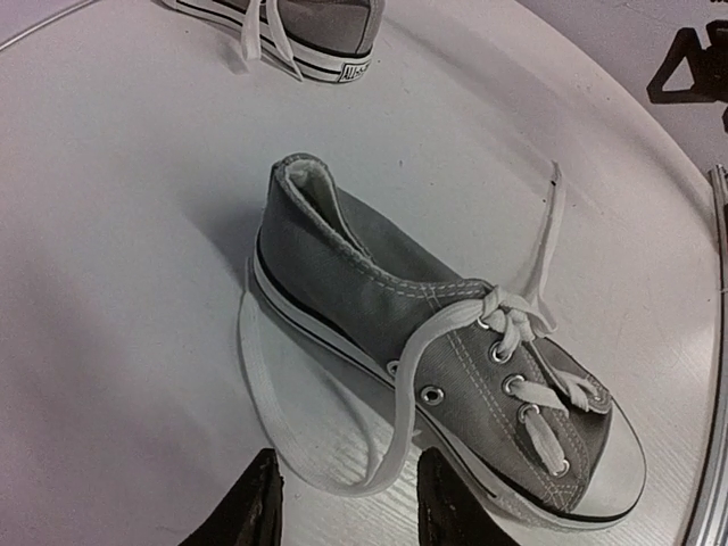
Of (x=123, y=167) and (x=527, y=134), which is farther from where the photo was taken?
(x=527, y=134)

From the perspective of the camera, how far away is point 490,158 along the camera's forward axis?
276 millimetres

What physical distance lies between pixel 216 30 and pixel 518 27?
0.395 m

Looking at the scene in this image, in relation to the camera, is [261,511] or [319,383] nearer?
[261,511]

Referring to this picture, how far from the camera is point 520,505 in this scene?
0.476 ft

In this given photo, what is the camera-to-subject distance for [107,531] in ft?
0.385

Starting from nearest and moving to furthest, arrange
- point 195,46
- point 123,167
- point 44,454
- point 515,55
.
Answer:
point 44,454
point 123,167
point 195,46
point 515,55

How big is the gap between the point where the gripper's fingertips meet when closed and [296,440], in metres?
0.076

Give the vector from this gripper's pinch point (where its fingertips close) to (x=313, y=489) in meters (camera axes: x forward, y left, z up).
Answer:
(0.058, 0.018, -0.047)

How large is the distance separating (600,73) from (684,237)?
28.4 centimetres

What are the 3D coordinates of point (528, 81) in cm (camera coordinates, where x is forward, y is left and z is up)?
(35.7, -18.8, 19.9)

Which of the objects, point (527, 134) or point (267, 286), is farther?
point (527, 134)

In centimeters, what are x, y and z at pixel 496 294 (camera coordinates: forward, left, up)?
(14.5, -5.6, -1.1)

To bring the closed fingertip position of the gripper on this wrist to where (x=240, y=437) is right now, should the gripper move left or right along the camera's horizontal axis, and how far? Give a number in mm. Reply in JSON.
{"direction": "left", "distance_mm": 50}

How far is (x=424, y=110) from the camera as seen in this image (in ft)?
0.914

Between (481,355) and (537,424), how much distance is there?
4.0 cm

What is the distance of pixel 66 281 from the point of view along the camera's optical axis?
0.158m

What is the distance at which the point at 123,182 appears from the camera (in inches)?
7.44

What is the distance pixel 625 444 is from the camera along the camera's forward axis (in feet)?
0.510

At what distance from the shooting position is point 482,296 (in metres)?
0.147

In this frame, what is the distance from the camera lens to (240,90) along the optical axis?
23.9 cm

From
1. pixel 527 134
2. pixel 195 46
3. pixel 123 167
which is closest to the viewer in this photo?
pixel 123 167

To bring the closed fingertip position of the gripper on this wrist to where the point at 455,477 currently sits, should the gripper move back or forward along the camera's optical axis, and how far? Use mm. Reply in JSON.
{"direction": "back", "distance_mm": 17}

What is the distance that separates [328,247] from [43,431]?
157 millimetres

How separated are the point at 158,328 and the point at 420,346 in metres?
0.118

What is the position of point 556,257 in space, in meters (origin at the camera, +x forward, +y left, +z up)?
(0.252, -0.145, 0.006)

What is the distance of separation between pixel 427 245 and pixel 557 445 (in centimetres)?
13.1
